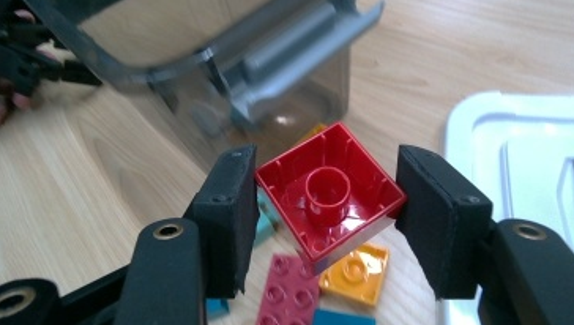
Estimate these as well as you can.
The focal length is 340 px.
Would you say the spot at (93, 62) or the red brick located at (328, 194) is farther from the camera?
spot at (93, 62)

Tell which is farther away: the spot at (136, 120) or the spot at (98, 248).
spot at (136, 120)

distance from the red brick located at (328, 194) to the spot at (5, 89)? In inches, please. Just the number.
16.7

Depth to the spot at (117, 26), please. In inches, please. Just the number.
12.6

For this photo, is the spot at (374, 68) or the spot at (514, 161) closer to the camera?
spot at (514, 161)

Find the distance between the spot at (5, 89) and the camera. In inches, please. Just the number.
14.8

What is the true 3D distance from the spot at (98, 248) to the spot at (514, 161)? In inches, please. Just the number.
11.4

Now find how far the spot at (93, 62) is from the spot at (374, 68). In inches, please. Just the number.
8.9

